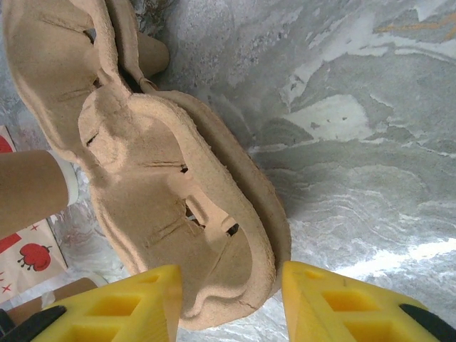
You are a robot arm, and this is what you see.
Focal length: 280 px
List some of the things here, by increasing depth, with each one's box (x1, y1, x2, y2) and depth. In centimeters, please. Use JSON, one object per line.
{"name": "brown cardboard cup carrier", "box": [3, 0, 291, 329], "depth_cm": 16.1}
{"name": "brown paper cup", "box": [0, 150, 78, 239], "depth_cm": 24.8}
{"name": "paper with red apple", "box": [0, 126, 67, 303], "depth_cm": 34.4}

